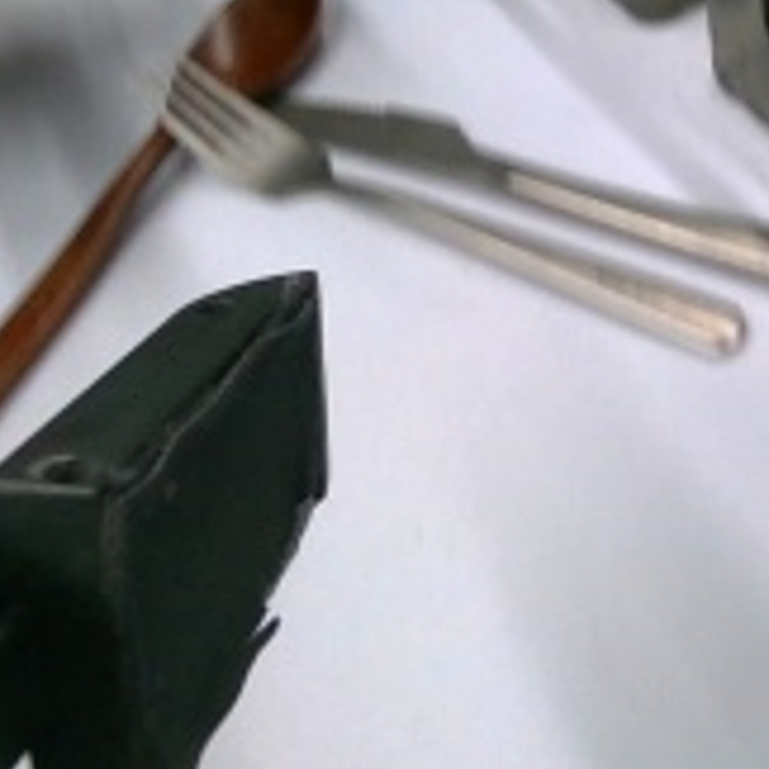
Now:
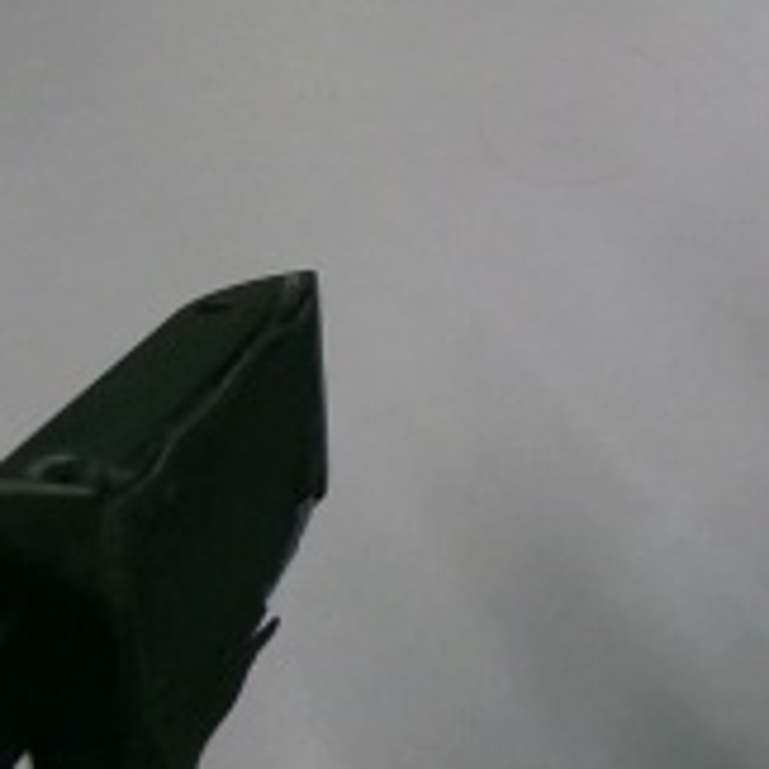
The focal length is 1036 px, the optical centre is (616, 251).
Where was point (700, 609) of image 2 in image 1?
out of view
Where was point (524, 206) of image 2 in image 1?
[635, 743]
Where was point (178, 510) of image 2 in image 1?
on the gripper
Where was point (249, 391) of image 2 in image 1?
on the gripper
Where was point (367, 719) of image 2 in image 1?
out of view
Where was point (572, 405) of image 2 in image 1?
out of view
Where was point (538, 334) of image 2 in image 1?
out of view
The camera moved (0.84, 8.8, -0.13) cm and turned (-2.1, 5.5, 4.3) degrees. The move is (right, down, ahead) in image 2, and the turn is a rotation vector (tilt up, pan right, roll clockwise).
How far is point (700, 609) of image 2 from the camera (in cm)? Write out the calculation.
In image 1: out of view, so can't triangulate
Estimated depth ~ 13.5 cm
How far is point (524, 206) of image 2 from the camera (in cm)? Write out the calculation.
In image 1: (635, 743)
Lens distortion: small
Corrected for the turn = (635, 743) rotated by (2.1, -5.5, -4.3) degrees = (571, 699)
Shift in y = 699 - 206 = 493 px
Pixels from centre = 699 - 251 = 448 px
Depth = (focal length * move down - pixels from centre * move ahead) / shift = (1036 * 8.8 - 448 * (-0.13)) / 493 = (9116.8 - (-58.24)) / 493 = 9175.04 / 493 = 18.6 cm
